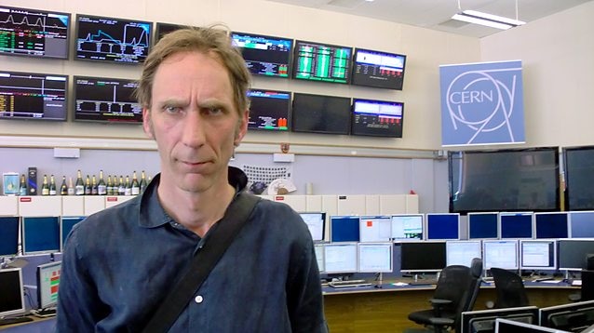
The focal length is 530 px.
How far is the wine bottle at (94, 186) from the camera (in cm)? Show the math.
Endpoints: (93, 174), (94, 195)
Physical size ≈ 21.9 cm
Size in pixels = √((94 − 93)² + (195 − 174)²) = 21 px
Distance from the camera = focal length × physical size / size in pixels = 530 × 21.9 / 21 = 552.7 cm
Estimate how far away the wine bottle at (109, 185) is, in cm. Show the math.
Endpoints: (109, 174), (110, 195)
Physical size ≈ 22.5 cm
Size in pixels = √((110 − 109)² + (195 − 174)²) = 21 px
Distance from the camera = focal length × physical size / size in pixels = 530 × 22.5 / 21 = 567.9 cm
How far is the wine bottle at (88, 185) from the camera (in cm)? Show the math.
Endpoints: (88, 174), (88, 195)
Physical size ≈ 21.7 cm
Size in pixels = 195 − 174 = 21 px
Distance from the camera = focal length × physical size / size in pixels = 530 × 21.7 / 21 = 547.7 cm
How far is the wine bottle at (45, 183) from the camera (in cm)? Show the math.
Endpoints: (45, 174), (45, 195)
Physical size ≈ 21.6 cm
Size in pixels = 195 − 174 = 21 px
Distance from the camera = focal length × physical size / size in pixels = 530 × 21.6 / 21 = 545.1 cm
